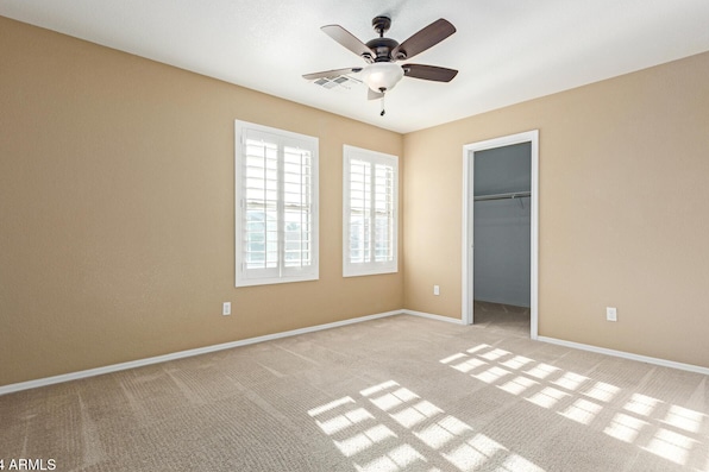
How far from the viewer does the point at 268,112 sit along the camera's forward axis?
4.20 m

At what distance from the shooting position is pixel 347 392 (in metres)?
2.79

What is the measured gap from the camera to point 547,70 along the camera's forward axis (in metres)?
3.58

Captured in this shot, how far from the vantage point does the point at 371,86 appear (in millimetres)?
2760

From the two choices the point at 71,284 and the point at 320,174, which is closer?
the point at 71,284

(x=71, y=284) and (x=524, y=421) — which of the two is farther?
(x=71, y=284)

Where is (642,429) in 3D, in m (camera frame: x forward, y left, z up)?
(2.27, -1.73, -1.16)

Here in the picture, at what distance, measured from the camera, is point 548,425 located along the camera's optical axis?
232 centimetres

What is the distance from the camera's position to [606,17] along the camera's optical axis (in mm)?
2707

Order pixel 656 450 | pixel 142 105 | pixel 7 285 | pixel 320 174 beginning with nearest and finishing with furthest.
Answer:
pixel 656 450 < pixel 7 285 < pixel 142 105 < pixel 320 174

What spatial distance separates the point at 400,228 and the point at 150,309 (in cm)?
352

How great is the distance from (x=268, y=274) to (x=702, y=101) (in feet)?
14.2

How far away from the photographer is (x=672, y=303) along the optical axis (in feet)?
11.1

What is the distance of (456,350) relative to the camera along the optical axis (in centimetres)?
385

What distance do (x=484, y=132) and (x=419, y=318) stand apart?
2.65 m

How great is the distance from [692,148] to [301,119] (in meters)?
3.82

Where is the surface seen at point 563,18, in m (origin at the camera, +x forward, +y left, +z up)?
(2.72, -1.51, 1.58)

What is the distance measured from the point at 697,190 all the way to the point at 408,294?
11.4 ft

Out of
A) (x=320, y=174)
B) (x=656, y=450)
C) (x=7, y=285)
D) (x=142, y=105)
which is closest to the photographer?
(x=656, y=450)

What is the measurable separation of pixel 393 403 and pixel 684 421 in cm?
181

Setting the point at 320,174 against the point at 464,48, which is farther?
the point at 320,174

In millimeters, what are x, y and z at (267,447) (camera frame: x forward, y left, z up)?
(2067, 479, -1160)

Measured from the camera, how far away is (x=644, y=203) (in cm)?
354
